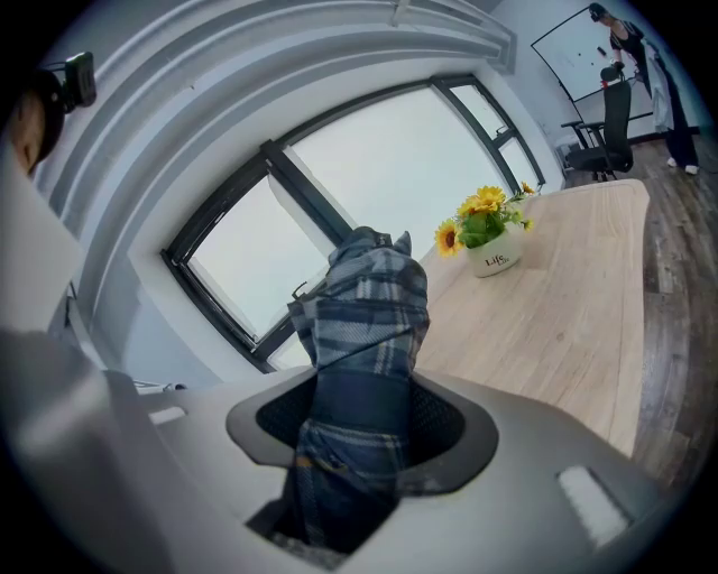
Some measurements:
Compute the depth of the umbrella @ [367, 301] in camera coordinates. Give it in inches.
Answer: 3.4 inches.
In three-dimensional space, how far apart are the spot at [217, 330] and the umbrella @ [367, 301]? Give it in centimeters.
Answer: 112.4 centimeters.
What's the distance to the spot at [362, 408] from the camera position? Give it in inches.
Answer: 2.8 inches.
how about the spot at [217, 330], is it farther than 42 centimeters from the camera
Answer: Yes.
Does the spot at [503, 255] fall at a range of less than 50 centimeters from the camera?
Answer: Yes.
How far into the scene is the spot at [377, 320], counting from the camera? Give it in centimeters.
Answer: 8.5 centimeters.
